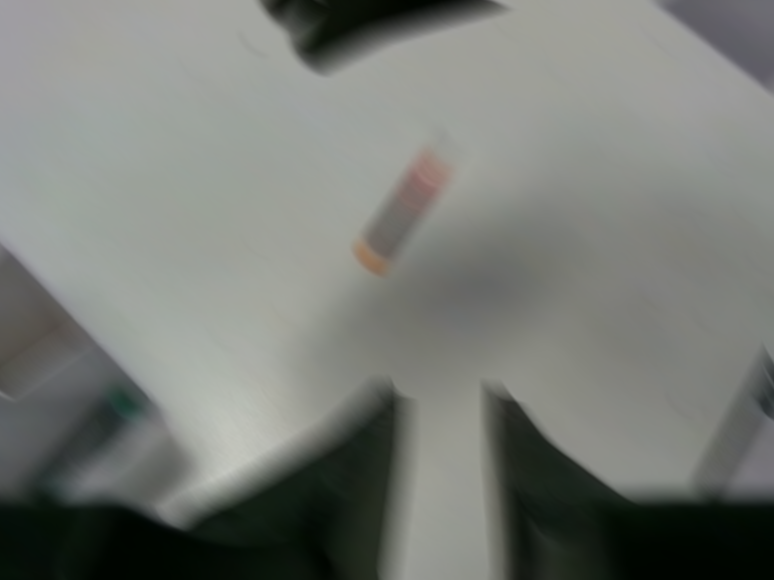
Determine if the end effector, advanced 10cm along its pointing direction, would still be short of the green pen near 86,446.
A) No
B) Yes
A) No
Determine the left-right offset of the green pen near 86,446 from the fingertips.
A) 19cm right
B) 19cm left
B) 19cm left
